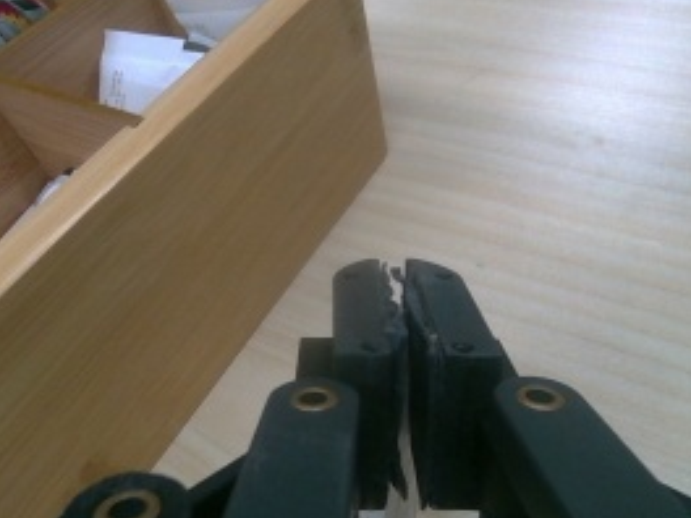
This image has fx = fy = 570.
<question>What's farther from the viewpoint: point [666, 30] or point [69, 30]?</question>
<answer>Point [666, 30]</answer>
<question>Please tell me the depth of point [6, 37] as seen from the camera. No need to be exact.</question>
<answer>165mm</answer>
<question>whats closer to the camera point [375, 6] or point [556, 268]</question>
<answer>Point [556, 268]</answer>
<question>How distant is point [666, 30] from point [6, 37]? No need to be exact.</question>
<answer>242mm</answer>
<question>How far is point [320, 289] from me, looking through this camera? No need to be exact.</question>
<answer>183mm</answer>
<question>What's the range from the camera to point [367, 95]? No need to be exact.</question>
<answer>190mm</answer>
